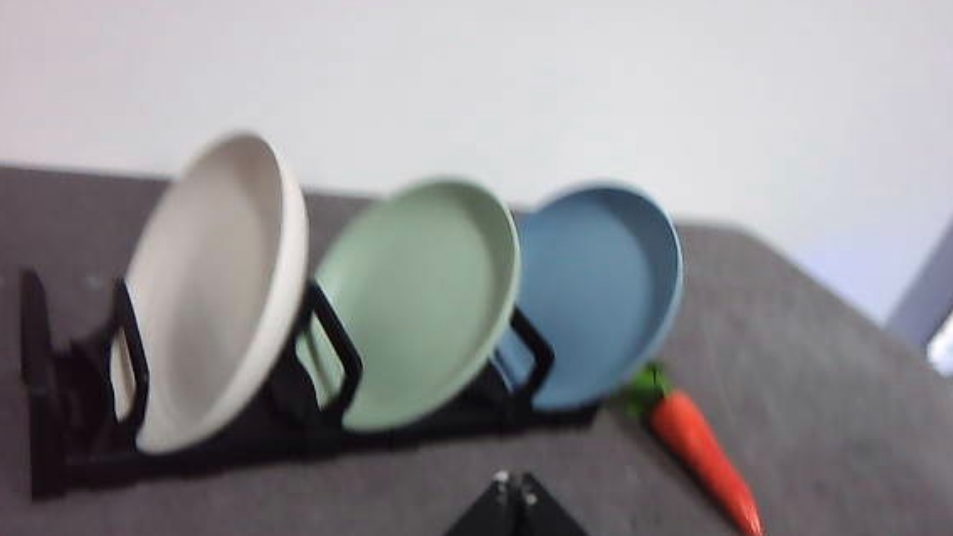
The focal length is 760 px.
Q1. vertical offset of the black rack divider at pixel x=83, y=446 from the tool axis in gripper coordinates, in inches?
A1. 5.4 inches down

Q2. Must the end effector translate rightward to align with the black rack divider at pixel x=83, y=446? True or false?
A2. false

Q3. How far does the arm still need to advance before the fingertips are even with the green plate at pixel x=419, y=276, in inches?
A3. 17.1 inches

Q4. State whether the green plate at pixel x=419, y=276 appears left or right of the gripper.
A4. left

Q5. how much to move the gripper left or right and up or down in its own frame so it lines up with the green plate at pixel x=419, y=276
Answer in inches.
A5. 2.8 inches left, 3.1 inches down

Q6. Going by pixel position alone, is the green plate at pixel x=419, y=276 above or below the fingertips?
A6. above

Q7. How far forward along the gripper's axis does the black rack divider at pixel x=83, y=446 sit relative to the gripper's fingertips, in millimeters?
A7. 276 millimeters

